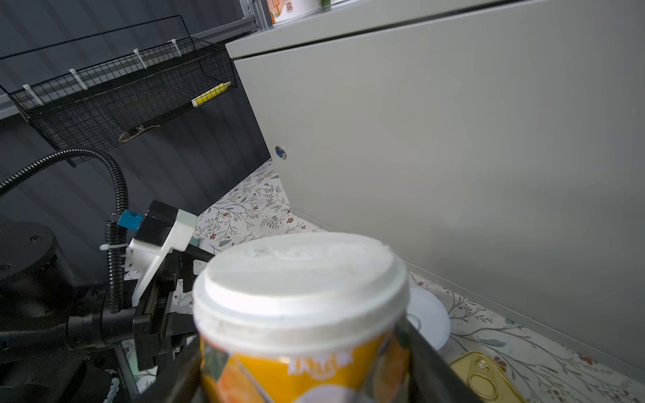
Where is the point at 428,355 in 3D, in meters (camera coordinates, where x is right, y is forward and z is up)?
(0.035, 0.066, -0.044)

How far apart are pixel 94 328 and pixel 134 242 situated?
90mm

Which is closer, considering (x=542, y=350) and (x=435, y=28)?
(x=435, y=28)

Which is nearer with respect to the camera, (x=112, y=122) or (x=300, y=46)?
(x=300, y=46)

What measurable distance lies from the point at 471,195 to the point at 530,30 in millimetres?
135

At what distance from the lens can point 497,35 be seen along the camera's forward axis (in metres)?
0.156

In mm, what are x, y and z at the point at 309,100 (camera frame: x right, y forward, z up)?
(-1, 307, 121)

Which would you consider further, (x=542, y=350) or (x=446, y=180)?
(x=542, y=350)

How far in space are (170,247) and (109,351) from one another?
14.22 inches

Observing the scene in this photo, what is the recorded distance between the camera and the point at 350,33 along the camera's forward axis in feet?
0.735

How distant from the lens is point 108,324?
0.724 feet

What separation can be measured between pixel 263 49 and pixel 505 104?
0.917ft

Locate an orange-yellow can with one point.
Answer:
(300, 314)

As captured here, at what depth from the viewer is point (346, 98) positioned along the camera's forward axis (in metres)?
0.268

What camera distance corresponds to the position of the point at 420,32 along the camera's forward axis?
18.3 cm

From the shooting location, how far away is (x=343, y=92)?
10.42 inches

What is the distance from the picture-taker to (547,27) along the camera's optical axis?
140mm

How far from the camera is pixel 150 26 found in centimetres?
53.0
